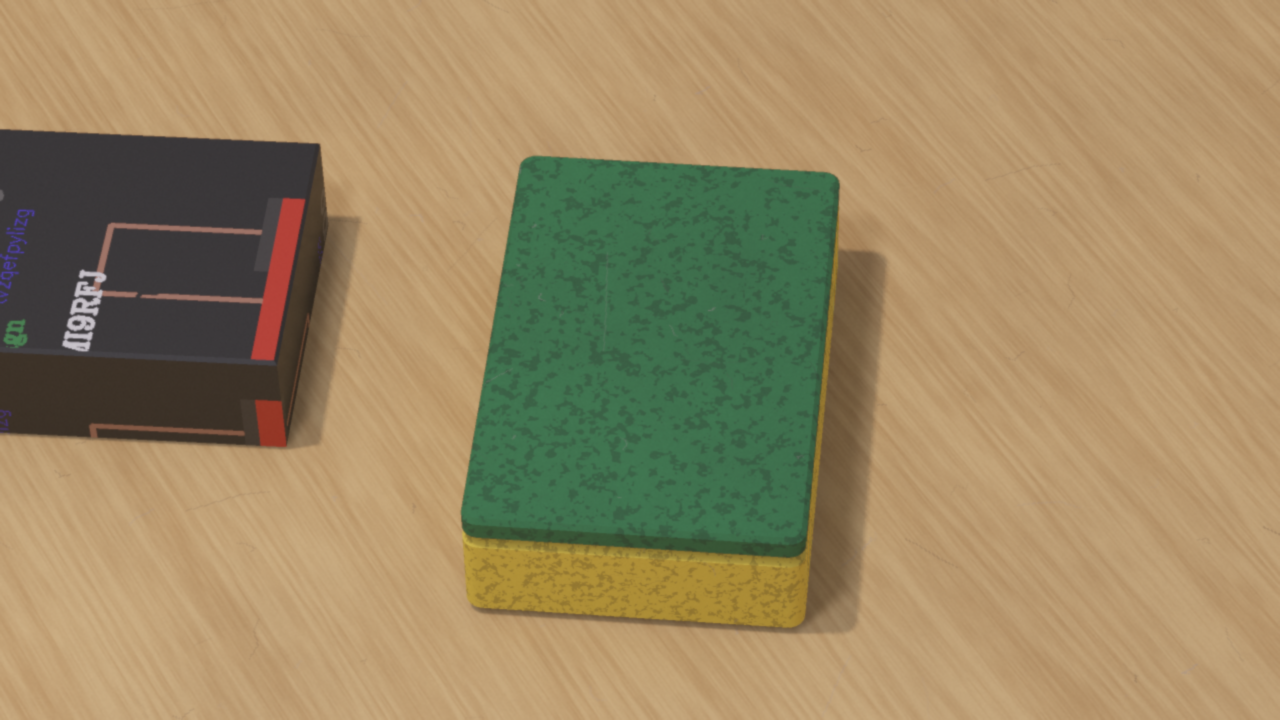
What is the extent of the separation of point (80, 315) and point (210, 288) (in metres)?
0.028

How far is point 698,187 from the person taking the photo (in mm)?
917

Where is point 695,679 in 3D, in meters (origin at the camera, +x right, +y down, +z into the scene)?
(0.011, 0.065, 0.860)

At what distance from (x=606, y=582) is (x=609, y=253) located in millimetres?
80

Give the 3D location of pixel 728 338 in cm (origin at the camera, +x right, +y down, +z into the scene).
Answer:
(1.9, -0.5, 88.6)

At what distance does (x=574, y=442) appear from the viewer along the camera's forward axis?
866 millimetres

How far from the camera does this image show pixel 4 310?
0.897 metres

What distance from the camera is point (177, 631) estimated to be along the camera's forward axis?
87.1cm

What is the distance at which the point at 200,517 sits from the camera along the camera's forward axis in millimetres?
892

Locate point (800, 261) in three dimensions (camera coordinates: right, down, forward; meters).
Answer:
(0.034, -0.021, 0.901)

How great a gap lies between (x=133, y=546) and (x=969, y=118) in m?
0.223

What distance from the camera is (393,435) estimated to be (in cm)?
90.8

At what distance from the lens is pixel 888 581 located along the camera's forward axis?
87.7 cm

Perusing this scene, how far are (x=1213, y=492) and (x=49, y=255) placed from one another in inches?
9.99

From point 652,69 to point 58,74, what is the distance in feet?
0.456

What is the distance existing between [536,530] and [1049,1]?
0.224m

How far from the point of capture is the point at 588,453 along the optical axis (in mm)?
864

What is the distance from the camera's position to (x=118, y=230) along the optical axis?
91.4 cm
